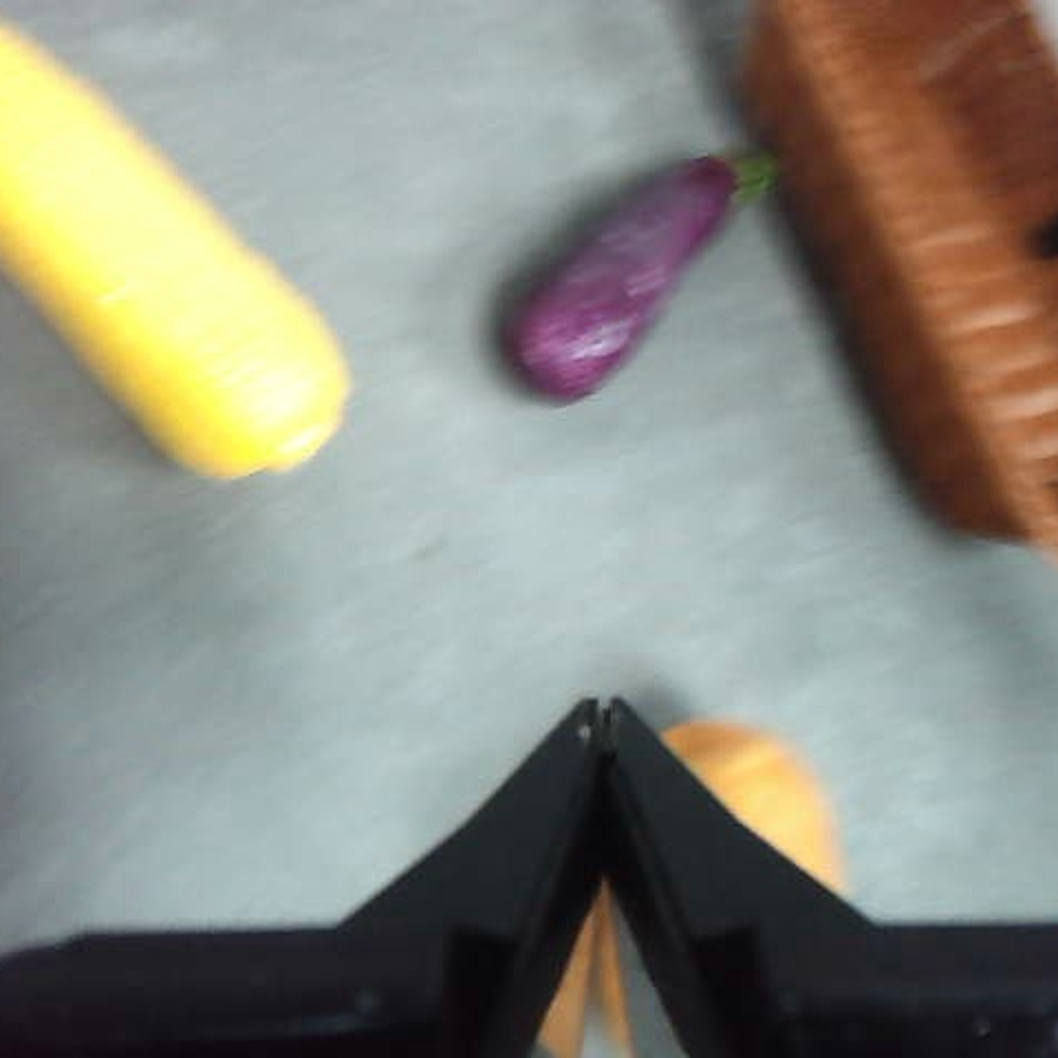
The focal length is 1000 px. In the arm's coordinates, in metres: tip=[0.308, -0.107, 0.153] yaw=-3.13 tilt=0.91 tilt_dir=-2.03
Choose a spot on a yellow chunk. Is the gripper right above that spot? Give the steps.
Yellow chunk: at (184, 320)
Going straight down, the gripper lands at: (312, 850)
Offset right in the picture ≈ -0.053 m
Offset up in the picture ≈ 0.110 m
Picture right, in the arm's axes = (cos(yaw), sin(yaw)) = (cos(-3.13), sin(-3.13)) = (-1.000, -0.012)
Picture up, in the arm's axes = (-sin(yaw), cos(yaw)) = (0.012, -1.000)
Move = offset right · picture right + offset up · picture up = -0.053 · (-1.000, -0.012) + 0.110 · (0.012, -1.000) = (0.054, -0.109) m
Target = tip + move = (0.308, -0.107) + (0.054, -0.109) = (0.362, -0.216) m
Length of the move = √(0.054² + (-0.109)²) = 0.122 m
Lined up (within 0.02 m)? 0.122 ≥ 0.02, so no
